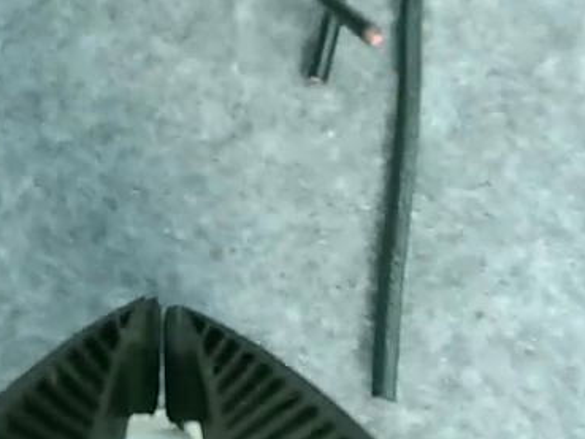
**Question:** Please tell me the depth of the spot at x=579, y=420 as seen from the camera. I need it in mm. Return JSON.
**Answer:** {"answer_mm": 158}

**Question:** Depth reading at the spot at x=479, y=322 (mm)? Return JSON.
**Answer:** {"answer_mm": 157}

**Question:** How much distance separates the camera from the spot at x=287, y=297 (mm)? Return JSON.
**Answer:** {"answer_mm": 151}

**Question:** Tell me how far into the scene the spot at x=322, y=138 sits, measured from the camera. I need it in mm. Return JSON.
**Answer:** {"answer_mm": 158}

